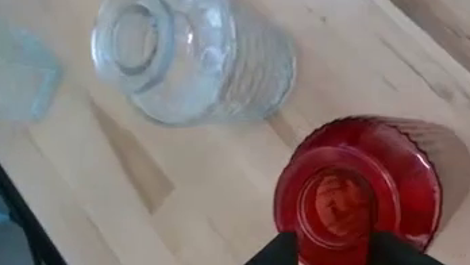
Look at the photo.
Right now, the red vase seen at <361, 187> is 1.7 cm from the gripper tips.
